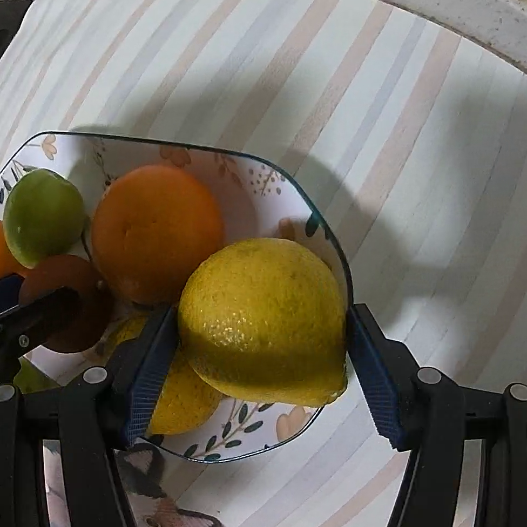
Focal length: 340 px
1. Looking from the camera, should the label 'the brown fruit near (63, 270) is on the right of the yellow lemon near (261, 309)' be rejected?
yes
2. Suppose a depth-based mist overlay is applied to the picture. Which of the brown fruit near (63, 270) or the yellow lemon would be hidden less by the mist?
the yellow lemon
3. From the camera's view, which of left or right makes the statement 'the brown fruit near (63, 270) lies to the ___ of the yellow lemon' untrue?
right
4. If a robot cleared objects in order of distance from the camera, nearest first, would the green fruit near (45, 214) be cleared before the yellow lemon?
no
